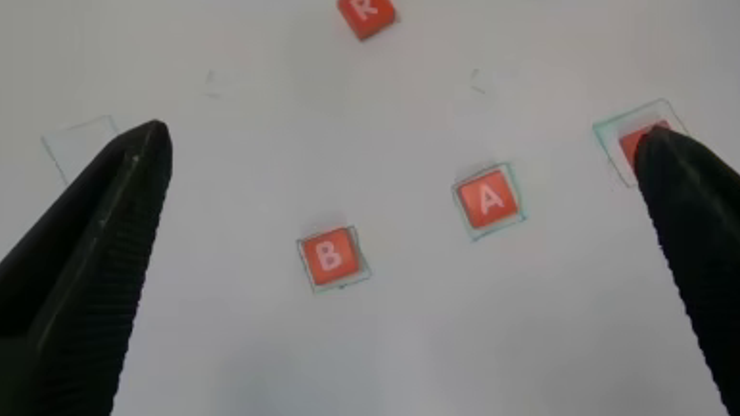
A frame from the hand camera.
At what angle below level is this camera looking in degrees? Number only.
84
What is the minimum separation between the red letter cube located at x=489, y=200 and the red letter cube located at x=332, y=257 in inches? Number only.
2.9
